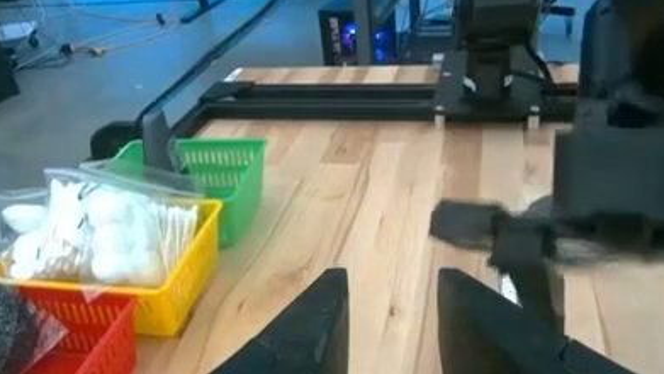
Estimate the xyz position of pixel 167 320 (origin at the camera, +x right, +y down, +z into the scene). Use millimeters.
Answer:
(-117, 95, 395)

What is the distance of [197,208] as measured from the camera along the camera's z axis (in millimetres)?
455

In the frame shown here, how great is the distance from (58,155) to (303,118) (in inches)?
94.90

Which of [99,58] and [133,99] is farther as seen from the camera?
[99,58]

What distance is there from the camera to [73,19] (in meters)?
4.976

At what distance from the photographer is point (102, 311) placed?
383 mm

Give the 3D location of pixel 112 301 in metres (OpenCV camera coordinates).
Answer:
(-0.149, 0.078, 0.376)

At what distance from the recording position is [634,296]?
0.390 metres

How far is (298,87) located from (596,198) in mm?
599

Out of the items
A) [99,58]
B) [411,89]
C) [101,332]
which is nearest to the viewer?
[101,332]

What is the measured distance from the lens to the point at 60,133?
9.735 ft

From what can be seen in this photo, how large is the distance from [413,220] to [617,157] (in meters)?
0.304

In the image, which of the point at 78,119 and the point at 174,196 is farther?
the point at 78,119

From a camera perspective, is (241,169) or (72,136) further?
(72,136)

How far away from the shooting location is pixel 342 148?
636 millimetres

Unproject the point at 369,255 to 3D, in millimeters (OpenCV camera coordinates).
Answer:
(32, 59, 466)

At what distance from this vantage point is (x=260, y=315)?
1.381 ft

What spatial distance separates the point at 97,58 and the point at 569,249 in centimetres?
430.5

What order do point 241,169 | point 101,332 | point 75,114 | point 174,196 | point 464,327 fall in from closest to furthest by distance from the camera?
point 464,327 → point 101,332 → point 174,196 → point 241,169 → point 75,114

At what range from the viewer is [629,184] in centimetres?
20.1

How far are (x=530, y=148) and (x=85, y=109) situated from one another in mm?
3124

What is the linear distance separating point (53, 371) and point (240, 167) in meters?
0.251

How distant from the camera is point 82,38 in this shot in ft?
14.750
